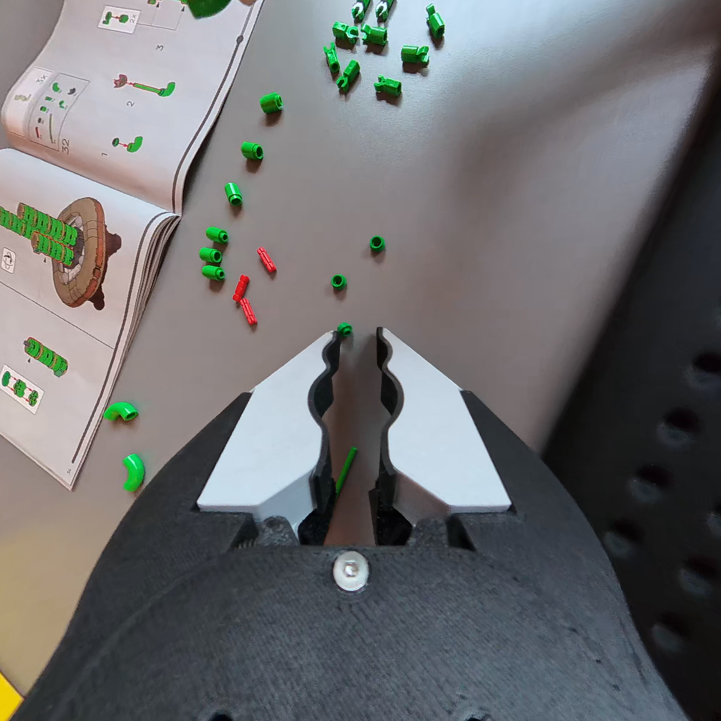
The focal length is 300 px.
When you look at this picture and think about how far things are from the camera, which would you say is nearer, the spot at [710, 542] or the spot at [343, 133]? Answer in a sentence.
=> In the depth comparison of the spot at [710, 542] and the spot at [343, 133], the closer one is the spot at [710, 542].
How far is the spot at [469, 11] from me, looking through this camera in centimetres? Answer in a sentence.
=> In this image, the depth of the spot at [469, 11] is roughly 15.2 centimetres.
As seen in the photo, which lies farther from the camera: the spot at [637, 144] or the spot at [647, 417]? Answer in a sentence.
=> Of the spot at [637, 144] and the spot at [647, 417], the more remote from the camera is the spot at [637, 144].
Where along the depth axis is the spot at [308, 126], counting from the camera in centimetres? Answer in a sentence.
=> Looking through the camera, the spot at [308, 126] is about 17.2 centimetres away.
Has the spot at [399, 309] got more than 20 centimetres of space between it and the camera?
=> no
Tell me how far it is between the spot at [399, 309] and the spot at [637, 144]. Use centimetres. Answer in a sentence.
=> The actual distance between the spot at [399, 309] and the spot at [637, 144] is close to 12.3 centimetres.
